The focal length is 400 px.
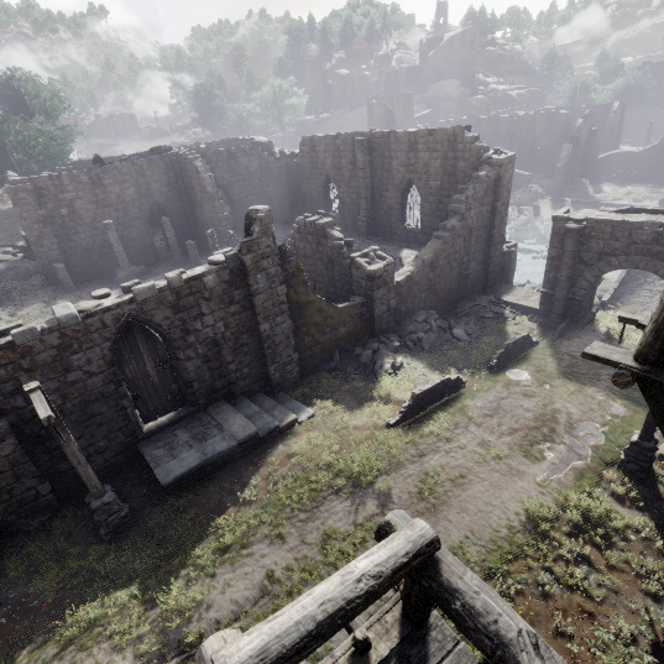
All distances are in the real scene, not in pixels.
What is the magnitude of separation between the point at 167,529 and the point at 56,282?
2274 cm

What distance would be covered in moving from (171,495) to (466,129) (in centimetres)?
2265

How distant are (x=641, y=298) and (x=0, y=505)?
33102 mm

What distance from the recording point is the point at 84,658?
314 inches

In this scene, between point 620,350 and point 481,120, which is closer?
point 620,350

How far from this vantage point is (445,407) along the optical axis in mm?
14148

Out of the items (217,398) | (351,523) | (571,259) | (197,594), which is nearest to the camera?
(197,594)

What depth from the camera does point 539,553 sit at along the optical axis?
924 cm

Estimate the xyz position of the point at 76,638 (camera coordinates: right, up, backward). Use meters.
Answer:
(-5.46, -6.55, -8.35)

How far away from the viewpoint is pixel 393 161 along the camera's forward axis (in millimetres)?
26129

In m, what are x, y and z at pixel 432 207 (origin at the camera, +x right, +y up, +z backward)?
(6.33, 7.84, -25.08)

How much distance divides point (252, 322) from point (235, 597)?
8.37 metres

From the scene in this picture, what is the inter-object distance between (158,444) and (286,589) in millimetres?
6455

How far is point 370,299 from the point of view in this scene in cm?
1757

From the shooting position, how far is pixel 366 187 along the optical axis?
2837 cm

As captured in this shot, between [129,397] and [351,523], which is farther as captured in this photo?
[129,397]

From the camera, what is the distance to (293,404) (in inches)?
582

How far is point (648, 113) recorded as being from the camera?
67.2 metres

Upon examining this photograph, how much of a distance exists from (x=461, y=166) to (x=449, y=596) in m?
23.0

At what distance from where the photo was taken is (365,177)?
28.0 metres

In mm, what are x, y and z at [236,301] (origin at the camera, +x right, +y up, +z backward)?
(-3228, 1036, -13551)

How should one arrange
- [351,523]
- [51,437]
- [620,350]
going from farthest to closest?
1. [51,437]
2. [351,523]
3. [620,350]

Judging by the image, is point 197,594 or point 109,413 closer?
point 197,594
